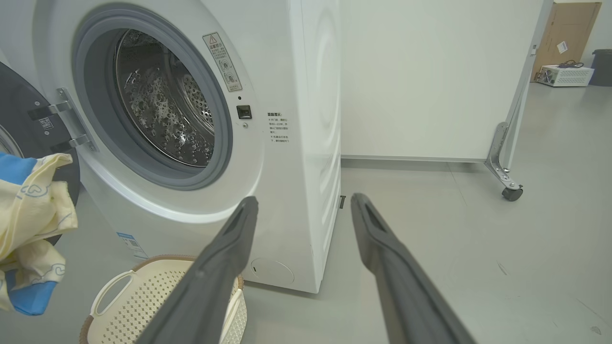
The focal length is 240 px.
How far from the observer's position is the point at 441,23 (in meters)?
0.743

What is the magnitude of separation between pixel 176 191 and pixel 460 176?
1.024 metres

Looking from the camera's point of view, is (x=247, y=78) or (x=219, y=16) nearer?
(x=219, y=16)

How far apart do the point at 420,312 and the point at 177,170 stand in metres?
0.540

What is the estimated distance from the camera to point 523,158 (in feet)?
3.417

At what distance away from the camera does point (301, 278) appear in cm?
53.0

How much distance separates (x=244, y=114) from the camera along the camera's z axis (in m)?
0.369

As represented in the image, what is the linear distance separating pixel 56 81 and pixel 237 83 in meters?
0.381

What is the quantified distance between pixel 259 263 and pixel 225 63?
1.360ft

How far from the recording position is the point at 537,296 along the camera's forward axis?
0.524m

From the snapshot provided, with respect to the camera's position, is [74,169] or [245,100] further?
[74,169]

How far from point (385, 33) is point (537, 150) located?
955 millimetres

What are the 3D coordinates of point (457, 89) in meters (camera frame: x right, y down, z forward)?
(0.540, -0.290, 0.831)

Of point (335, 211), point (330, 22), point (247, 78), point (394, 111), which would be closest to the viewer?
point (247, 78)

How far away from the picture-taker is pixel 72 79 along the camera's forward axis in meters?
0.413

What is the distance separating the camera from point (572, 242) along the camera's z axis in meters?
0.636

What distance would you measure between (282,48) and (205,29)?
11.5 cm

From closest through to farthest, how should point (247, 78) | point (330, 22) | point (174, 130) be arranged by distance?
1. point (247, 78)
2. point (330, 22)
3. point (174, 130)

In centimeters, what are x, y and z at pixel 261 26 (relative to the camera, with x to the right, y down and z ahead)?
(-5.1, -17.3, 28.0)

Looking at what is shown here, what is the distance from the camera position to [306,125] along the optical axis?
0.357m

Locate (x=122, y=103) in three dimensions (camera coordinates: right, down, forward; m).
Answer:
(-0.392, -0.147, 0.504)

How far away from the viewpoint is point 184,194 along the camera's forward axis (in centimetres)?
51.1
